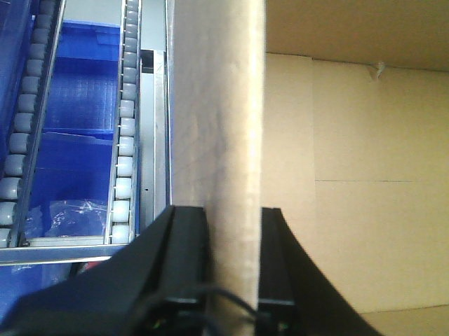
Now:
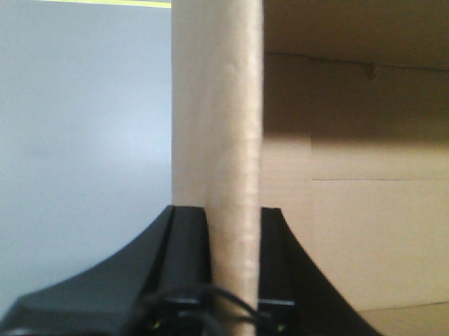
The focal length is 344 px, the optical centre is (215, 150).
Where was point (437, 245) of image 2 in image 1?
[442, 249]
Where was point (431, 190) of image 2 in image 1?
[435, 195]
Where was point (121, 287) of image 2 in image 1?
on the gripper
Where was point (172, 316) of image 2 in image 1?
on the gripper
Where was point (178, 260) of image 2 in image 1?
on the gripper
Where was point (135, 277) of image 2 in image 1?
on the gripper
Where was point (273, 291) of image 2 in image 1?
on the gripper
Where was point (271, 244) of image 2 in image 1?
on the gripper
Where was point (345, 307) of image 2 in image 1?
on the gripper
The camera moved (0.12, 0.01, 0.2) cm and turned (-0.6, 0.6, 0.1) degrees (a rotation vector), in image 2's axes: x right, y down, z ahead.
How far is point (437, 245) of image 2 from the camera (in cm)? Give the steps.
In image 1: (442, 249)
Lens distortion: small
Corrected for the turn = (442, 249) rotated by (0.6, -0.6, -0.1) degrees = (436, 244)
Disparity in x = 436 - 437 = -1 px, too small to triangulate
Estimated depth ~ 36.7 cm
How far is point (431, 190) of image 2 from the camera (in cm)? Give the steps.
In image 1: (435, 195)
Lens distortion: small
Corrected for the turn = (435, 195) rotated by (0.6, -0.6, -0.1) degrees = (430, 191)
Disparity in x = 430 - 431 = -1 px, too small to triangulate
Estimated depth ~ 37.7 cm
